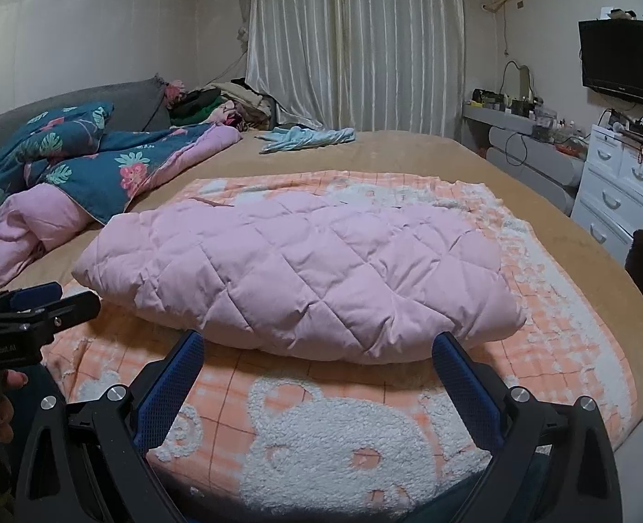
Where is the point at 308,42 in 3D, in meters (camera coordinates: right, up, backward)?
(-0.119, 2.161, -2.170)

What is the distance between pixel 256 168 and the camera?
998mm

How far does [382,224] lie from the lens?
14.33 inches

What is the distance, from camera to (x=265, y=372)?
11.47 inches

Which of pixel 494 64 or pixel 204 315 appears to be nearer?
pixel 204 315

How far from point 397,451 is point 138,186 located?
3.236 ft

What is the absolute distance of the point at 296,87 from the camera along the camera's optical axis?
97.12 inches

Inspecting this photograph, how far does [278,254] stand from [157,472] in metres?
0.288

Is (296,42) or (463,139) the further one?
(463,139)

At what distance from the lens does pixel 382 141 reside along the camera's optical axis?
1.403 meters

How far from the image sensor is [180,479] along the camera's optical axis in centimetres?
19.7

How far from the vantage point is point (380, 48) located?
2155 millimetres

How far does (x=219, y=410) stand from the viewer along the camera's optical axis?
0.255 meters

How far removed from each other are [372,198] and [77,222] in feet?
2.917

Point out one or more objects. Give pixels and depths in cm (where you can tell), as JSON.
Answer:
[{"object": "light blue garment", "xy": [307, 137], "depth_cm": 127.6}, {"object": "pink quilted jacket", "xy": [302, 271], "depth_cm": 29.7}, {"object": "orange checked blanket", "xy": [335, 437], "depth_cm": 23.1}, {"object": "wall TV", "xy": [624, 59]}, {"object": "blue floral duvet", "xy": [73, 160]}]

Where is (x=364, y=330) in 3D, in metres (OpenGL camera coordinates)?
(0.040, -0.064, -0.259)

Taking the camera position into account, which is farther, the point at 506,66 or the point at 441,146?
the point at 506,66

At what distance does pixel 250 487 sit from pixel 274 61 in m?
3.099
